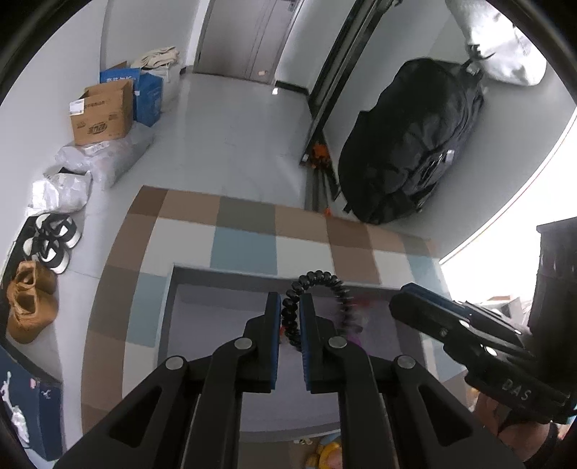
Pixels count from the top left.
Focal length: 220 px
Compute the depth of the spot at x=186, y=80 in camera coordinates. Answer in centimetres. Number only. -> 146
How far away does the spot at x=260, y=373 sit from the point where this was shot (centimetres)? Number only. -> 7
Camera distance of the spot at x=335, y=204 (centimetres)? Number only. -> 94
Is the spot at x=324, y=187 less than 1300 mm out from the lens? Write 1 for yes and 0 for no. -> 1
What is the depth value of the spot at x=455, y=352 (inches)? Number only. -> 3
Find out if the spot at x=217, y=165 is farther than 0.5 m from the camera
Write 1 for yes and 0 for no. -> 1
